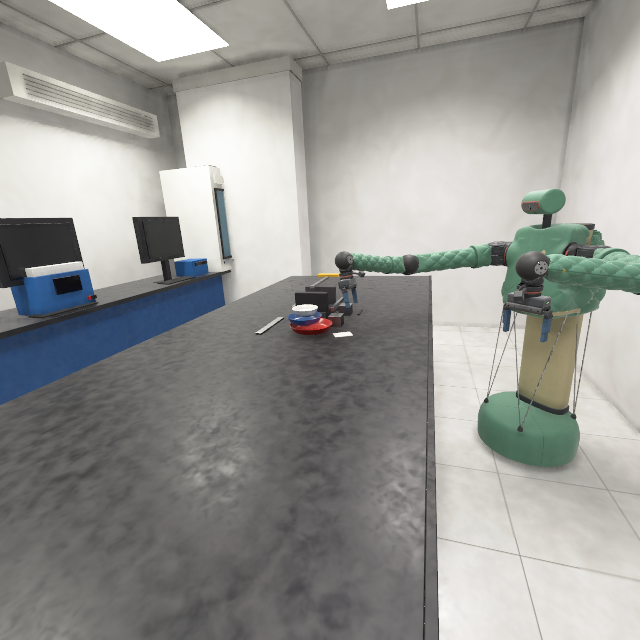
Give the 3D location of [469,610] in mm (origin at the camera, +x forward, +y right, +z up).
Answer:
(1240, 543, -1056)

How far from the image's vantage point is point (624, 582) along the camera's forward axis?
130.6 cm

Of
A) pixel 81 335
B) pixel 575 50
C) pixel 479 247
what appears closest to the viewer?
pixel 479 247

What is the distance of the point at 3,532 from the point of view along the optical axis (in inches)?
26.34

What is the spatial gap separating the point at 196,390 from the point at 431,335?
107.0 centimetres

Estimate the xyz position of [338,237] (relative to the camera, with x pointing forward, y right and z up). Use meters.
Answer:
(4.483, 0.243, 1.084)

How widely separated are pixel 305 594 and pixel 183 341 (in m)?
1.41

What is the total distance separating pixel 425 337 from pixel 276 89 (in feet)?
11.37

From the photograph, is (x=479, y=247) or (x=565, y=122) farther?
(x=565, y=122)

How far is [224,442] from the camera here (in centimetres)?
91.1

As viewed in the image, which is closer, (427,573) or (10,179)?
(427,573)

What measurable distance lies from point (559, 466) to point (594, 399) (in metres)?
0.99

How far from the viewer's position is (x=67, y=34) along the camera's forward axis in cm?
306.6

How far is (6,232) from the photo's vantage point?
7.461ft

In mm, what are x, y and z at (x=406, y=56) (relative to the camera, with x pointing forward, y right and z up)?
(3706, 940, 2863)

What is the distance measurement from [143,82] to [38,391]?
444.4cm

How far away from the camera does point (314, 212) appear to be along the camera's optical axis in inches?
176.49

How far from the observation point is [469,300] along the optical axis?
13.861 ft

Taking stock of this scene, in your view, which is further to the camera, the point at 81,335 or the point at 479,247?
the point at 81,335

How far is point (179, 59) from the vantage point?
3.64 m

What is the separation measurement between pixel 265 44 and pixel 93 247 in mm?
2770

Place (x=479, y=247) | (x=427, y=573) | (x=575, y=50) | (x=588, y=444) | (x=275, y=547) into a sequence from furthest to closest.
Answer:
(x=575, y=50)
(x=588, y=444)
(x=479, y=247)
(x=275, y=547)
(x=427, y=573)

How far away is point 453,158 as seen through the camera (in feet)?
12.62
